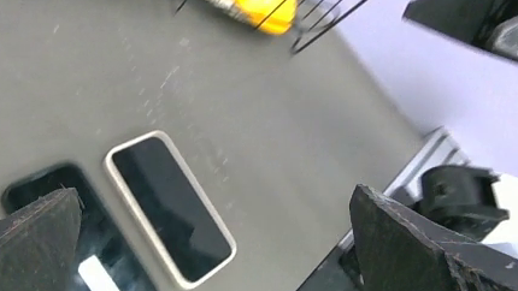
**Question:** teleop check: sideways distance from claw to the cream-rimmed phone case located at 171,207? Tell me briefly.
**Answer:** Roughly 3.9 cm to the left.

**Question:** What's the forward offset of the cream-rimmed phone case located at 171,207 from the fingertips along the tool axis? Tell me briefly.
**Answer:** Estimated 16.2 cm.

